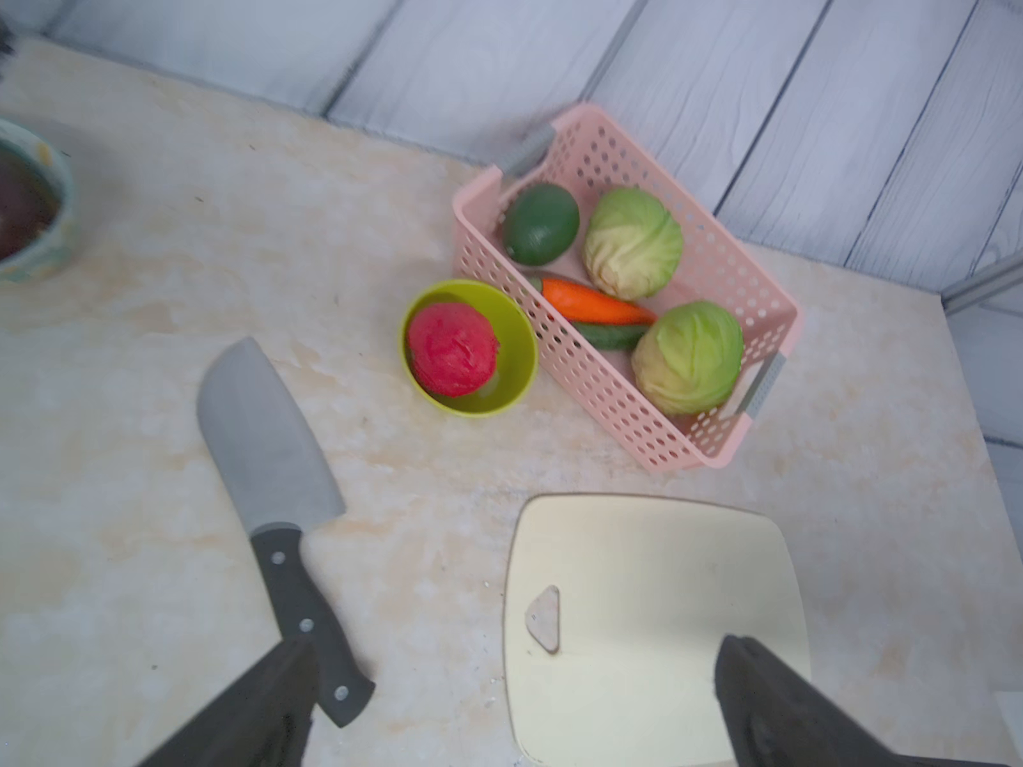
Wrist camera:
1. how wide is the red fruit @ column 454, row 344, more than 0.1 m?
No.
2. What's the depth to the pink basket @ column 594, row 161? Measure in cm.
44.1 cm.
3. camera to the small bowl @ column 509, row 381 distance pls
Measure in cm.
35.5 cm.
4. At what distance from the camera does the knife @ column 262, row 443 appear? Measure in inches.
12.6 in.
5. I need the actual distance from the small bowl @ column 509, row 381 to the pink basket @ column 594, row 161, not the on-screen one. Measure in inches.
9.8 in.
